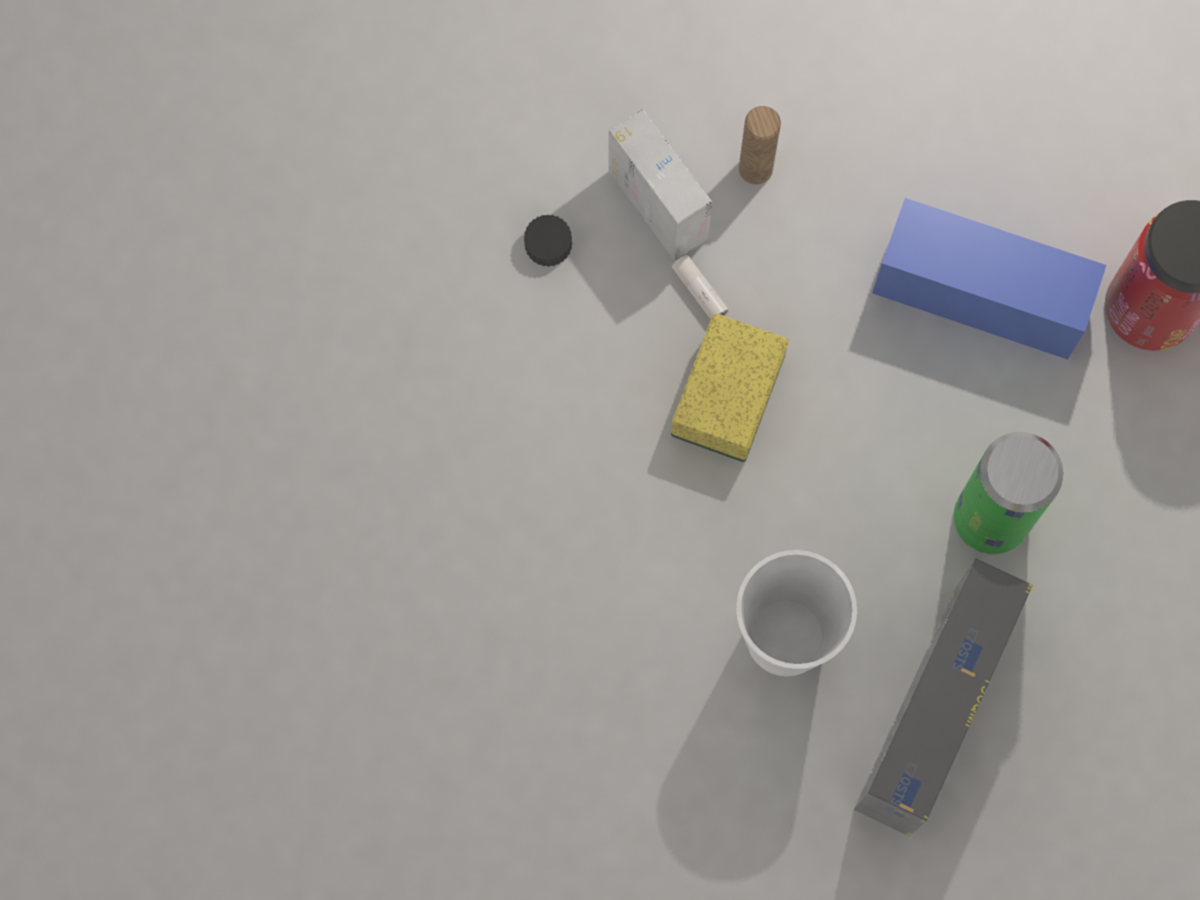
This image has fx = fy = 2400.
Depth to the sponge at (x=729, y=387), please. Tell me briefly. Somewhere near 165 cm.
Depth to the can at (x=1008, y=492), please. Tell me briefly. Somewhere near 153 cm.
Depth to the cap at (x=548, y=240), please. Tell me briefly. Somewhere near 170 cm.
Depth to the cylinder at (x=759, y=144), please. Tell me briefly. Somewhere near 165 cm.
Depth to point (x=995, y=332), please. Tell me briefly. Somewhere near 169 cm.
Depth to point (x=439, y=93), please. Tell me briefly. Somewhere near 174 cm.
